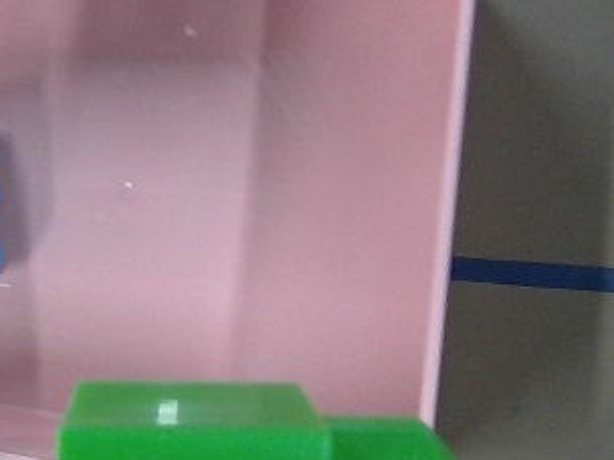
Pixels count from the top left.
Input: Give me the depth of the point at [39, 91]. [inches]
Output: 18.5 inches
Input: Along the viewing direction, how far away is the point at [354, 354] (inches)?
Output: 16.2 inches
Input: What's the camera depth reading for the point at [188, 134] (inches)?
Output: 17.6 inches
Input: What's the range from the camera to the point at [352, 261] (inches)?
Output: 16.5 inches
